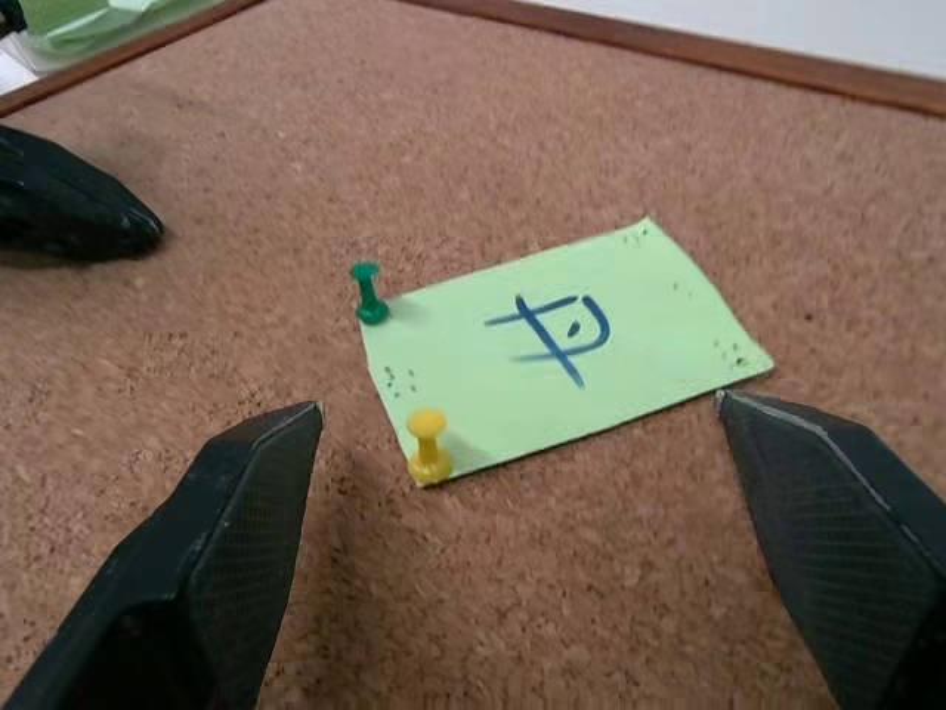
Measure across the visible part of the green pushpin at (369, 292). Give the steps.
True size ≈ 1.4 cm
Endpoints: (365, 263), (375, 324)
Size in pixels = √((375 − 365)² + (324 − 263)²) = 62 px
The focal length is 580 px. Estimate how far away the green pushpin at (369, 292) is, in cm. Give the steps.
Depth = focal length × true size / size in pixels = 580 × 1.4 / 62 = 13.1 cm
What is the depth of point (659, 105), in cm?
18.2
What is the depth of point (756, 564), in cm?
9.0
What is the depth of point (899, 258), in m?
0.13
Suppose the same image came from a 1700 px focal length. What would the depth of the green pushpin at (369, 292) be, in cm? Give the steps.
Depth = focal length × true size / size in pixels = 1700 × 1.4 / 62 = 38.4 cm
